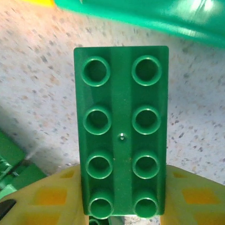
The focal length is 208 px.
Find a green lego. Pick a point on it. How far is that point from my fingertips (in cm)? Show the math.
Where the fingertips would meet: at (124, 177), depth: about 9.3 cm
Green lego: at (121, 129), depth: about 7.4 cm
Forward = object depth - fingertip depth = 7.4 - 9.3 = -1.9 cm
Right of the fingertips: about -0.1 cm
Down from the fingertips: about -2.4 cm
Straight-line distance = sqrt(forward^2 + right^2 + down^2) = sqrt((-1.9)^2 + (-0.1)^2 + (-2.4)^2) = 3.1 cm
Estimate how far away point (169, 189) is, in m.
0.070
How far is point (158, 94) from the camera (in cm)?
7.2
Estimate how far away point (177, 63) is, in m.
0.145
